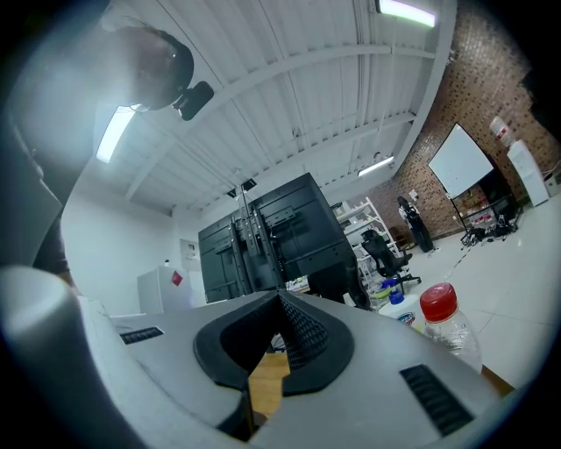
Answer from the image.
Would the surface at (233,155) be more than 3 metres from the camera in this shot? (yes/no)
No.

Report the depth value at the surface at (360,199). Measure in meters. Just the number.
4.56

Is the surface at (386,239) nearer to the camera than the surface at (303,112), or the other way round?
surface at (303,112)

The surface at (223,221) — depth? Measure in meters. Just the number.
1.29

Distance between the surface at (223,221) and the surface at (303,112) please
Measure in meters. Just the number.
2.20

